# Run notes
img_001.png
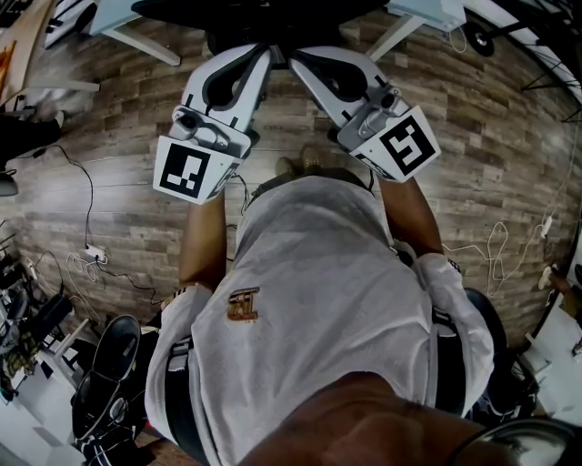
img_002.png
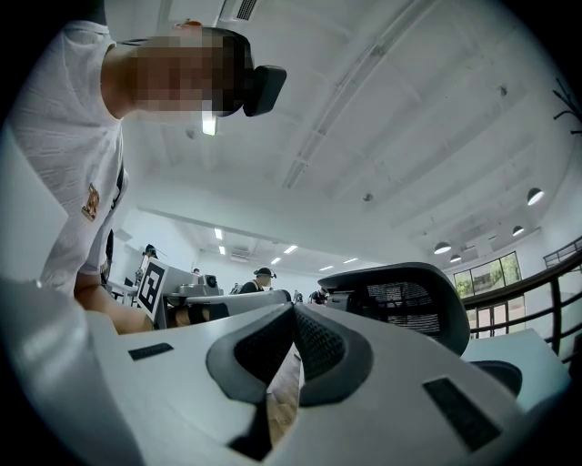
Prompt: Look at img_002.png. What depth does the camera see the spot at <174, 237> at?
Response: 4.07m.

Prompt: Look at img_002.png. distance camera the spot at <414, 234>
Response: 4.59m.

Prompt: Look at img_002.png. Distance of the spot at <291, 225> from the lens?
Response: 3.19m.

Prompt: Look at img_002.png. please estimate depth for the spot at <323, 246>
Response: 3.33m.

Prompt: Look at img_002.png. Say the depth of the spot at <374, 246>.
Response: 3.92m.

